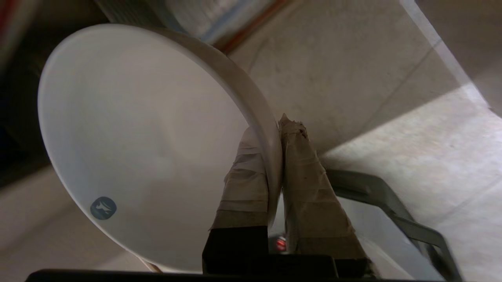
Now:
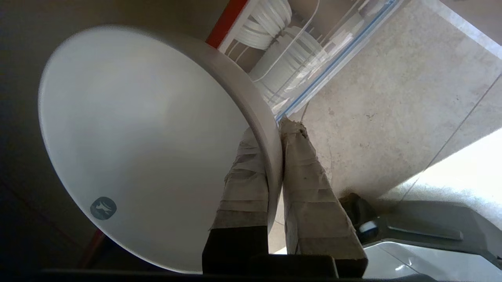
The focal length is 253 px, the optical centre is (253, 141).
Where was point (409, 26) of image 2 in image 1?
out of view
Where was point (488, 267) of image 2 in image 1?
[383, 218]
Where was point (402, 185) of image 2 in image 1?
[330, 153]
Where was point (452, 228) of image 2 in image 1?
[363, 185]
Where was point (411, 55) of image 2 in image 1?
[358, 22]
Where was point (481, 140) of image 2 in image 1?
[401, 117]
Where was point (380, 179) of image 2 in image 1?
[312, 145]
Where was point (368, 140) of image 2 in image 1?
[308, 103]
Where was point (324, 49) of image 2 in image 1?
out of view
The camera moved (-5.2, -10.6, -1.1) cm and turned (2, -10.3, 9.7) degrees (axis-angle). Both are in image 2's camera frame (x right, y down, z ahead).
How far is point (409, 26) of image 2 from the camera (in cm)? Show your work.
In image 1: out of view, so can't triangulate
Depth by eye ≈ 50.2 cm
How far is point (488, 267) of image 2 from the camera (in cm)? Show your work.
In image 1: (383, 218)
Lens distortion: small
Without the rotation = (383, 218) rotated by (-2, 10.3, -9.7) degrees = (463, 208)
Shift in y = 208 − 267 = -59 px
Pixels from centre = 208 − 141 = 67 px
Depth = (focal length × move down − pixels from centre × move ahead) / shift = (253 × (-10.6) − 67 × (-1.1)) / (-59) = (-2681.8 − (-73.7)) / (-59) = -2608.1 / (-59) = 44.2 cm
